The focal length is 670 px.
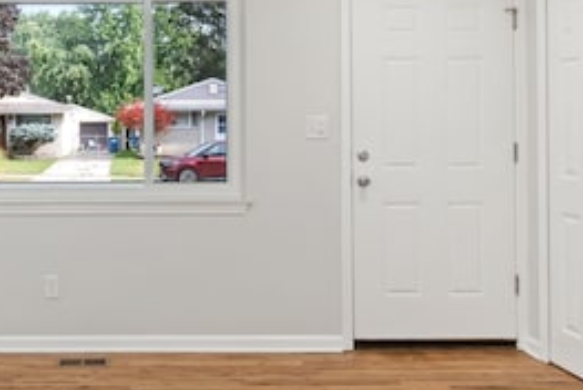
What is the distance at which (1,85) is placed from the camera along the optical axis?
347 cm

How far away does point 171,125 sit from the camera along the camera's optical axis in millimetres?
3713

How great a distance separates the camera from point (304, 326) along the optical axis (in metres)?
3.86

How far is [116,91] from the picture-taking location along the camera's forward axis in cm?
361

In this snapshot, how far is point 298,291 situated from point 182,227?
2.34ft

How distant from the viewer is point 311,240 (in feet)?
12.6

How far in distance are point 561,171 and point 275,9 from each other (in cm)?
164

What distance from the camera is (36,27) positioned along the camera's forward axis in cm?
346

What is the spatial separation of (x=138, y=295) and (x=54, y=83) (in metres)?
1.27

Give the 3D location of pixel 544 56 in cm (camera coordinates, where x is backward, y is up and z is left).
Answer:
(-384, 74, -125)

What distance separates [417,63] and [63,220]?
83.2 inches

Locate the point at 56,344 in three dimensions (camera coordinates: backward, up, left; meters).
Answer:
(-3.54, -0.82, 1.27)

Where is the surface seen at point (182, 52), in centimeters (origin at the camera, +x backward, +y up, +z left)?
(-368, 80, 61)

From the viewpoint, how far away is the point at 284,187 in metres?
3.77

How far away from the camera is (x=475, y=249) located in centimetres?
404

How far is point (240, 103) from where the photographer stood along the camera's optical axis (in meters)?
3.71

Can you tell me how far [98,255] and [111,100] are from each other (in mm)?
861

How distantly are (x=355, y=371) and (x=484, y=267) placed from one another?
97 centimetres
